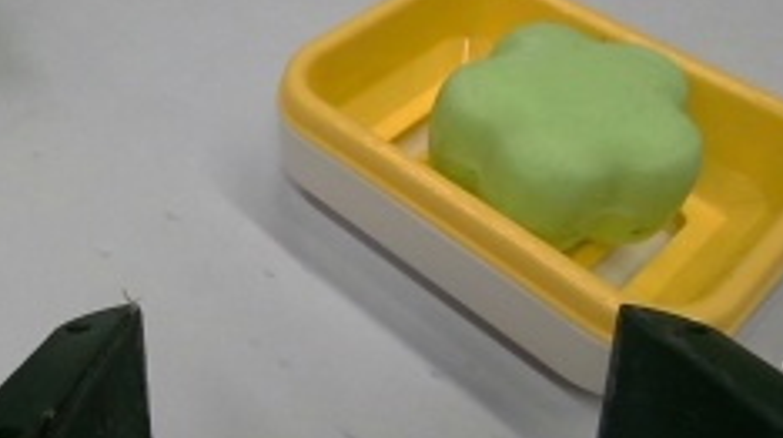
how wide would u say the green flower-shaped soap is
Around 6.0 centimetres.

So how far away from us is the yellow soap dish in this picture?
Around 21.4 centimetres.

